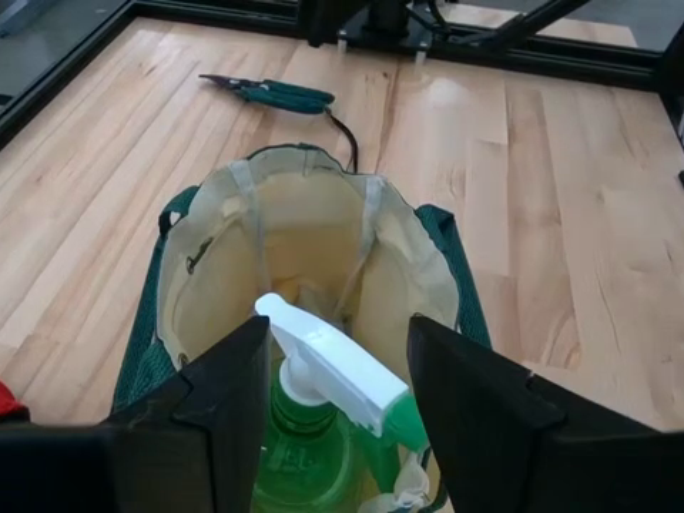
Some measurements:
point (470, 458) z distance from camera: 0.08 metres
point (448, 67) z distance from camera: 0.63 metres
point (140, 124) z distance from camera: 0.50 metres
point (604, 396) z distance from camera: 0.35 metres
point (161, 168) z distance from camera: 0.46 metres
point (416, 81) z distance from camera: 0.60 metres
